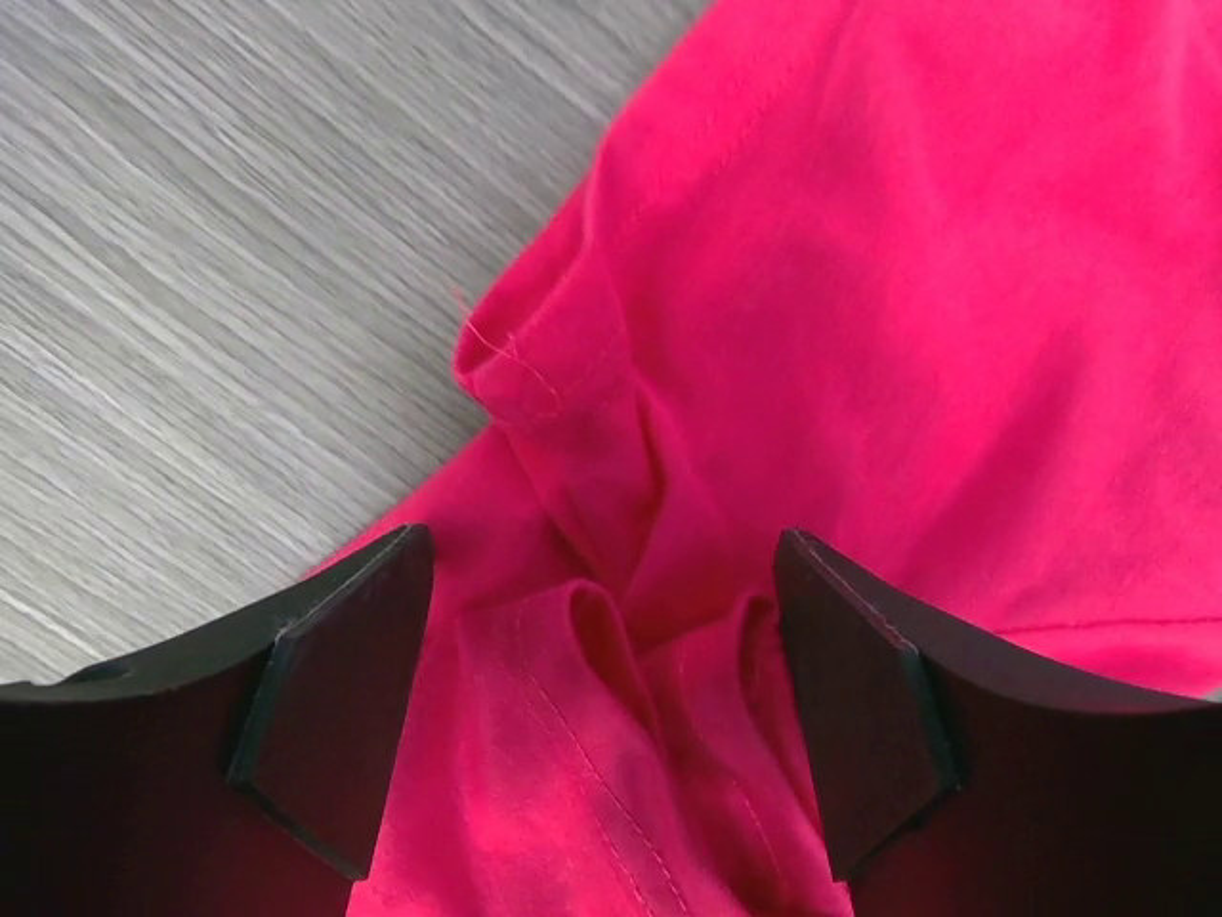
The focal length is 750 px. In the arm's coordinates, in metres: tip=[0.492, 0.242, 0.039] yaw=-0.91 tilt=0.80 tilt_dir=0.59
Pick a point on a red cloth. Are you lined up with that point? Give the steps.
Red cloth: pixel (871, 287)
Where the gripper would land if lowered straight down: (599, 547)
Gap right in the picture ≈ 0.052 m
Gap up in the picture ≈ 0.052 m
Picture right, in the arm's axes = (cos(yaw), sin(yaw)) = (cos(-0.91), sin(-0.91)) = (0.614, -0.790)
Picture up, in the arm's axes = (-sin(yaw), cos(yaw)) = (0.790, 0.614)
Move = gap right × picture right + gap up × picture up = 0.052 × (0.614, -0.790) + 0.052 × (0.790, 0.614) = (0.073, -0.009) m
Target = tip + move = (0.492, 0.242) + (0.073, -0.009) = (0.565, 0.233) m
Length of the move = √(0.073² + (-0.009)²) = 0.074 m
Lined up (within 0.02 m)? 0.074 ≥ 0.02, so no
